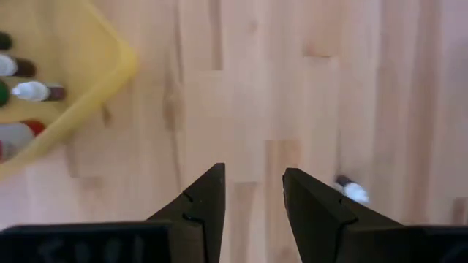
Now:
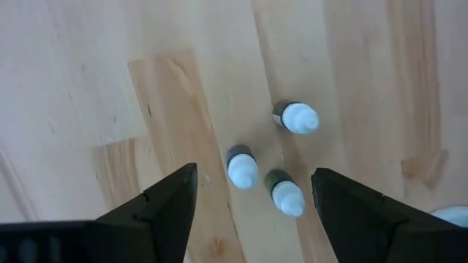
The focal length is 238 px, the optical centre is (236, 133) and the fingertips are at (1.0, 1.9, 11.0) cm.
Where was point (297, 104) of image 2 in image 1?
[354, 185]
